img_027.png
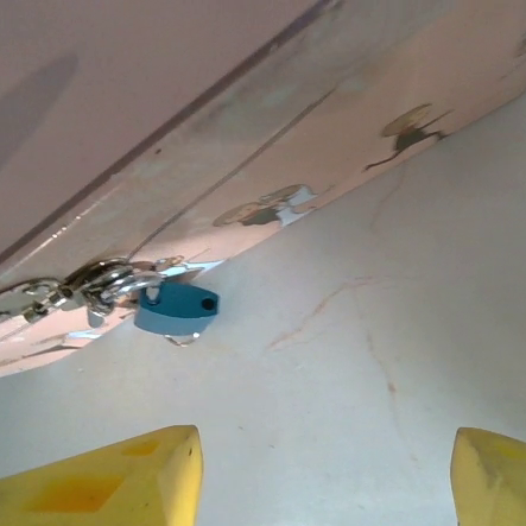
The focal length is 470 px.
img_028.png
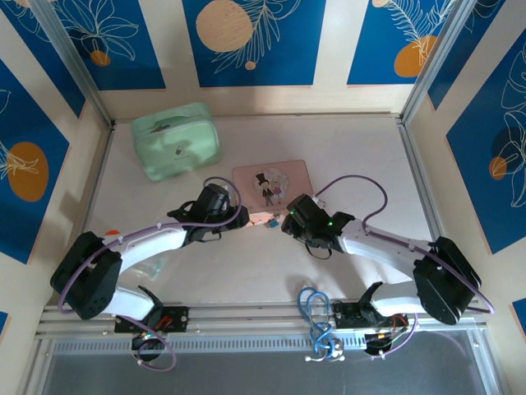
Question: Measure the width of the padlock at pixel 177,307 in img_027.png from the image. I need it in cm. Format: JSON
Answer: {"answer_cm": 2.6}

